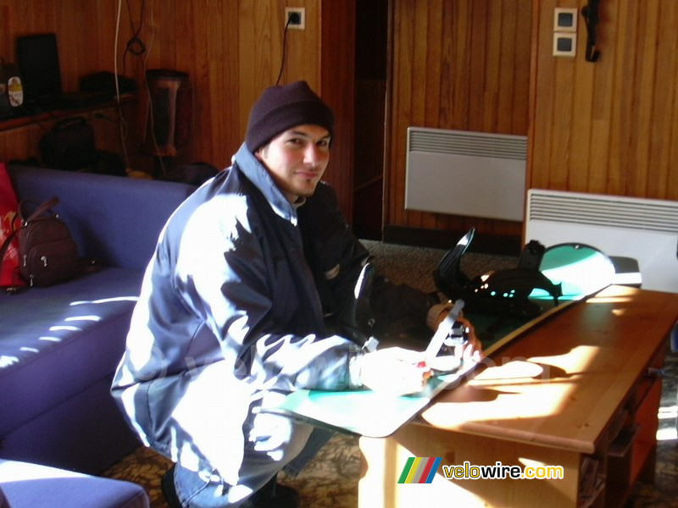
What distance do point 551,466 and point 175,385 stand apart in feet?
2.83

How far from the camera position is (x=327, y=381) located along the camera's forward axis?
2.00m

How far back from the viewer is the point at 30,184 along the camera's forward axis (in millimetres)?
3602

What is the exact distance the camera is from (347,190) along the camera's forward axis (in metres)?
4.89

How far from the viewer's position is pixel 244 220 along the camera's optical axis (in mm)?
2215

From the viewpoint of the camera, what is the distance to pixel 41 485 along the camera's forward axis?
201 centimetres

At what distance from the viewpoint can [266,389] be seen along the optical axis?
6.97 feet

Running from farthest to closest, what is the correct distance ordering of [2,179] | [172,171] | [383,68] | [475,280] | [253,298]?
[383,68]
[172,171]
[2,179]
[475,280]
[253,298]

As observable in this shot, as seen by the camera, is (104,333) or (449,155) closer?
(104,333)

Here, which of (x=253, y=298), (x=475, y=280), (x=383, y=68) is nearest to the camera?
(x=253, y=298)

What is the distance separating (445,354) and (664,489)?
1057mm

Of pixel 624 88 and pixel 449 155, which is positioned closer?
pixel 624 88

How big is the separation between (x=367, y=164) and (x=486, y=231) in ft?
3.03

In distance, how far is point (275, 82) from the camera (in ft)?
14.8

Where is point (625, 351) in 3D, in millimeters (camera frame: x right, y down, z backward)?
(629, 215, -2256)

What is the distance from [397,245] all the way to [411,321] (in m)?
2.67

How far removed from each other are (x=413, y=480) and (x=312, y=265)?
65 cm

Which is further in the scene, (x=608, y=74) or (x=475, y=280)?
(x=608, y=74)

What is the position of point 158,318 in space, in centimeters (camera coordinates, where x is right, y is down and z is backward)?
(-41, 15, -234)

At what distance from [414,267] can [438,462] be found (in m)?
2.71

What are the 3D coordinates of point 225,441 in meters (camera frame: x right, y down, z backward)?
(-0.25, 0.41, -2.25)

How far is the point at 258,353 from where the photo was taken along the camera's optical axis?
209cm

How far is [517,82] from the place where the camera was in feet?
15.6
